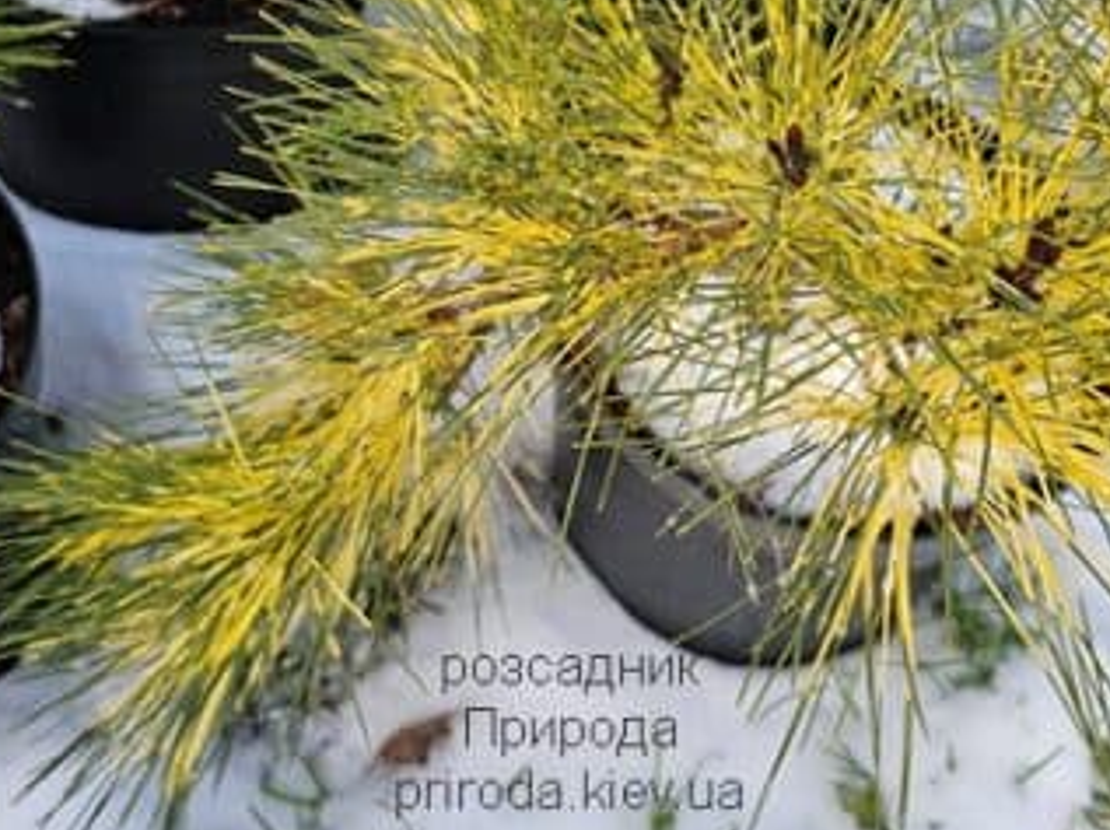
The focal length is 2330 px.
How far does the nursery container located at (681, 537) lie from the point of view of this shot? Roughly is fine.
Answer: 1.18 meters
